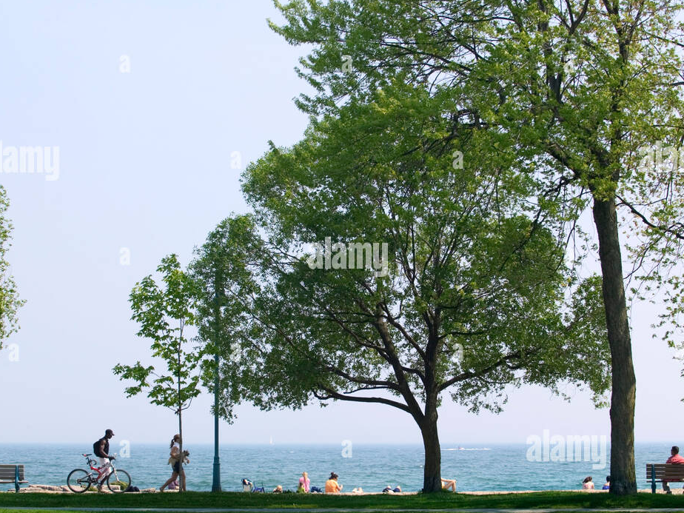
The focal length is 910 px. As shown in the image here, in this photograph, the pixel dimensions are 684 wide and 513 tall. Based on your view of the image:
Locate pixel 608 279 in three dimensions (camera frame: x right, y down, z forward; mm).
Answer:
(6772, 585, 23029)

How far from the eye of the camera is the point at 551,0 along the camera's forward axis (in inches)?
889

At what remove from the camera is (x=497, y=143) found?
2036cm

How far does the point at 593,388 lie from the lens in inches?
1122

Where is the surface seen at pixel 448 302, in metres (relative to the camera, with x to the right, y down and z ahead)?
(3.03, 1.30, 25.65)

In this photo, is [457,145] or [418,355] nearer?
[457,145]

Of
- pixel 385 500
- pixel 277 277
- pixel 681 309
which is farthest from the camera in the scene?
pixel 277 277

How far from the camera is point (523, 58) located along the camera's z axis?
20.6m

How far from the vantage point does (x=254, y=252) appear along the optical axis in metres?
29.6

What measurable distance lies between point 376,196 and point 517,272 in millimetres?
5114

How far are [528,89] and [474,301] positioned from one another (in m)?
7.47

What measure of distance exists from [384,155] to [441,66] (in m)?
3.29

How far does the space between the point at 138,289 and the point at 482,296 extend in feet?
36.7

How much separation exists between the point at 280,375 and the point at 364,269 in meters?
4.44

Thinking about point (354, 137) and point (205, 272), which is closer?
point (354, 137)

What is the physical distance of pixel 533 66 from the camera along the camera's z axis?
20559 millimetres

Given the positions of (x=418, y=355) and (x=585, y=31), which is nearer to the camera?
(x=585, y=31)

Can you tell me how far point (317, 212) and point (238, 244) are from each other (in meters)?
3.65

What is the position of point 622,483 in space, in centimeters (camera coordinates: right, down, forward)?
(696, 562, 2228)

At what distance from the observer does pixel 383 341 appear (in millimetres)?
29142

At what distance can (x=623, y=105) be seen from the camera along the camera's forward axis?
20.4m

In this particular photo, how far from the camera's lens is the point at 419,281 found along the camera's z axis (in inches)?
1051

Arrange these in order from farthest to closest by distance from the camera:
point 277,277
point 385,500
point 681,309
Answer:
1. point 277,277
2. point 385,500
3. point 681,309
